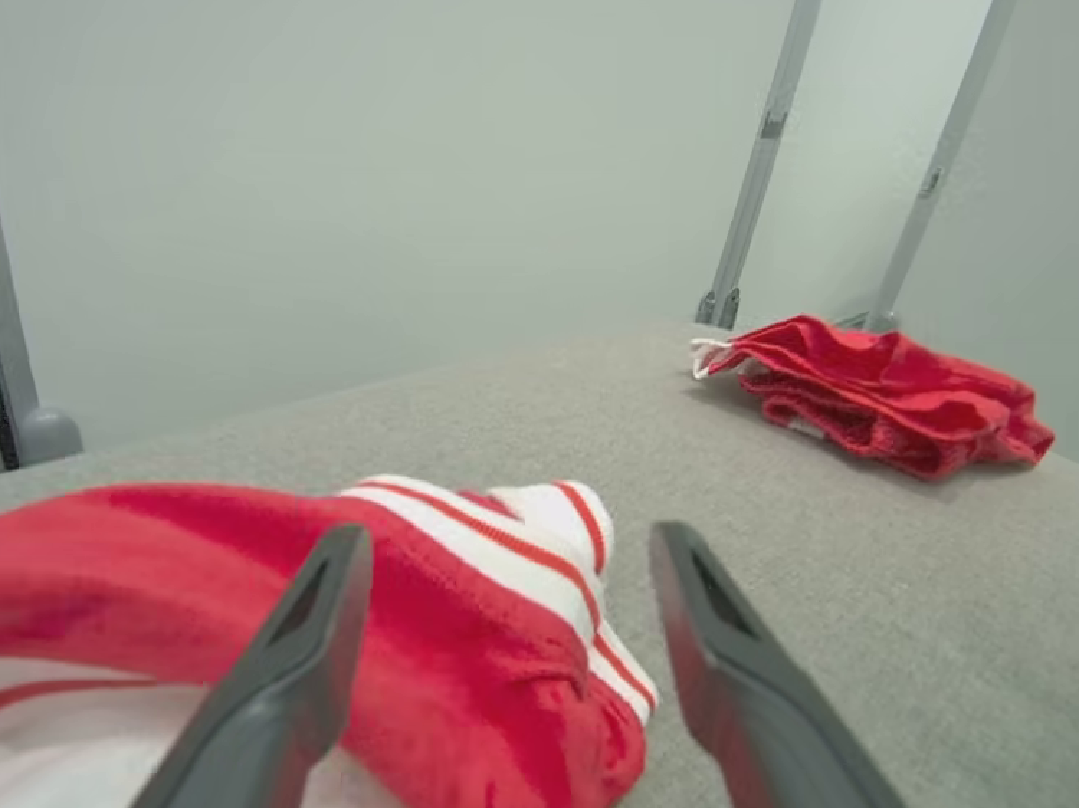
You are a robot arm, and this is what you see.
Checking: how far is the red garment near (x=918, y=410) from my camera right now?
about 0.344 metres

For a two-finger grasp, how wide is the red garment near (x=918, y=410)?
about 0.062 metres

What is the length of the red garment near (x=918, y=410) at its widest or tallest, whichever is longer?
about 0.185 metres

